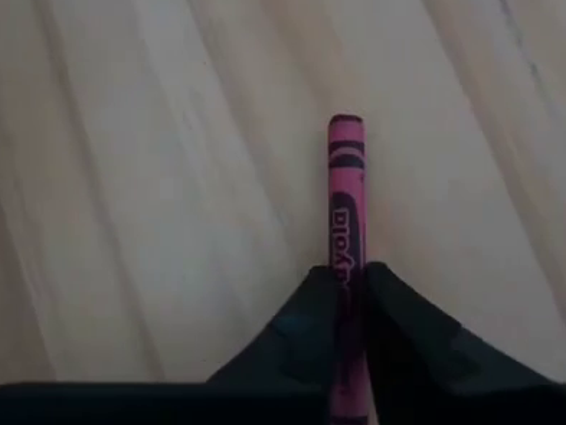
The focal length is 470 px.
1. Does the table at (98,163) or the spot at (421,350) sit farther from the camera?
table at (98,163)
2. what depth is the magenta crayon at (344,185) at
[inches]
3.9
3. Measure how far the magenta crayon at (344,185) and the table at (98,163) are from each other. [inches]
2.2
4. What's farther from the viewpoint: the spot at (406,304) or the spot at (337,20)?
spot at (337,20)
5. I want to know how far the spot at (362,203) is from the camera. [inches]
4.0
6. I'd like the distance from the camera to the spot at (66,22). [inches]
4.4
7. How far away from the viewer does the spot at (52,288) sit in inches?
4.1
